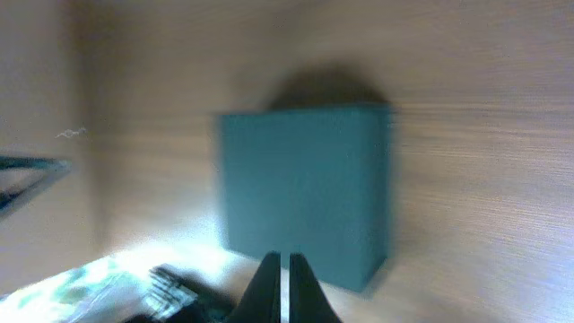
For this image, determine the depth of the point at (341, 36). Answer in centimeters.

33.6

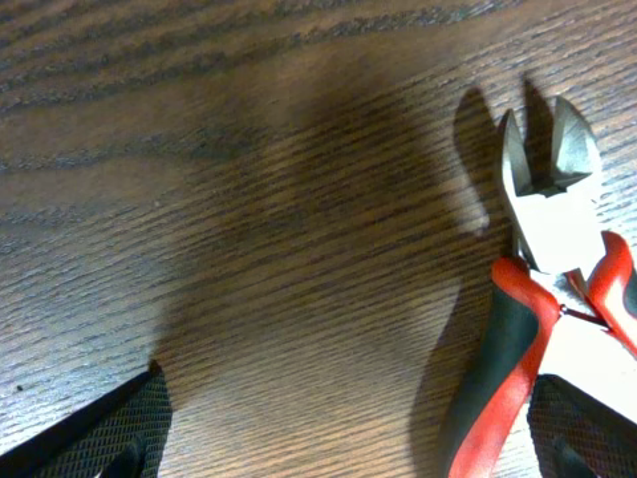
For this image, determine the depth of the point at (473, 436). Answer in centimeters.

8.9

